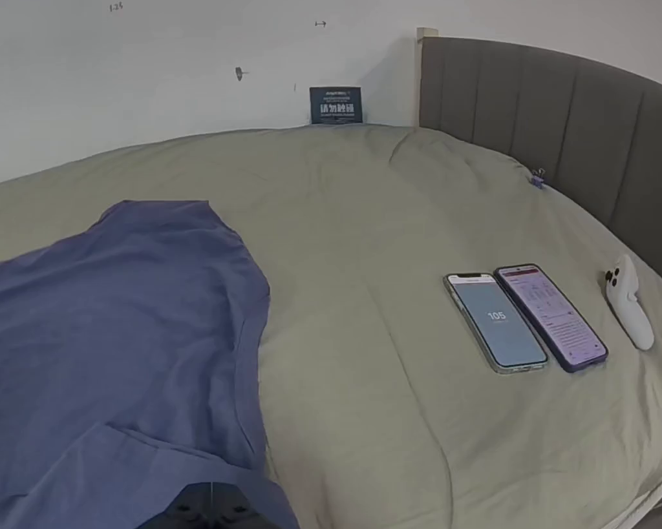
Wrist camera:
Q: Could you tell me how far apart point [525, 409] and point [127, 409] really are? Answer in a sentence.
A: The actual distance between point [525, 409] and point [127, 409] is close to 0.332 m.
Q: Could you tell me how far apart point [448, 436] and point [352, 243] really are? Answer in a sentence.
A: The actual distance between point [448, 436] and point [352, 243] is close to 0.269 m.
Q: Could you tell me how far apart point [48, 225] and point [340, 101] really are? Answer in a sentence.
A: The actual distance between point [48, 225] and point [340, 101] is close to 0.974 m.
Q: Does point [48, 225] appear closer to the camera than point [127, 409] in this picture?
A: no
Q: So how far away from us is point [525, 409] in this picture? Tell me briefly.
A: The image puts point [525, 409] at a depth of 0.283 m.
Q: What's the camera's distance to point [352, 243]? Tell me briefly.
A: Looking through the camera, point [352, 243] is about 0.469 m away.
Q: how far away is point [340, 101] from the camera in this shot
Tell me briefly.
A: Measured from the camera, point [340, 101] is 1.180 m away.
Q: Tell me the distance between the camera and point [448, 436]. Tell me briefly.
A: By my estimate, point [448, 436] is 0.258 m from the camera.
